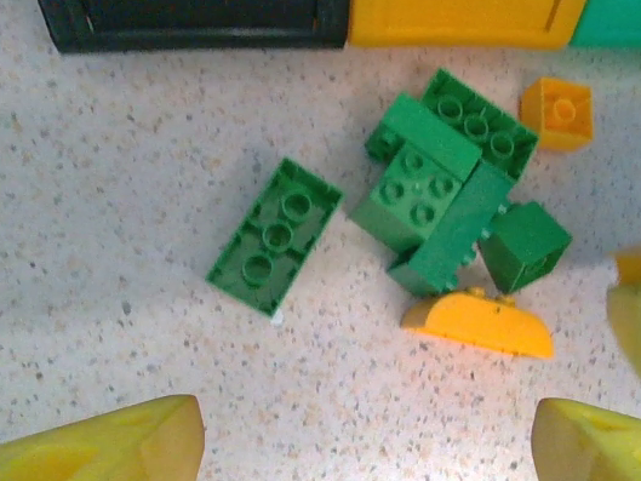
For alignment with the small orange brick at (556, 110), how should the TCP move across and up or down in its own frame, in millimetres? 102 right, then 24 up
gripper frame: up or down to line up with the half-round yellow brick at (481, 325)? down
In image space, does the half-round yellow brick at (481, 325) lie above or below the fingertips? above
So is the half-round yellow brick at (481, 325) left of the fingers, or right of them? right
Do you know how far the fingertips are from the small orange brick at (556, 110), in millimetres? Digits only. 223
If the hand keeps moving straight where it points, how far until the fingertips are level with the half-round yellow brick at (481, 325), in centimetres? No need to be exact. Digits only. 10
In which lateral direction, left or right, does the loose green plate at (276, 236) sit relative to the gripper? left
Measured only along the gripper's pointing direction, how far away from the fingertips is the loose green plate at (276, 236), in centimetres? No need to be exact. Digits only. 12
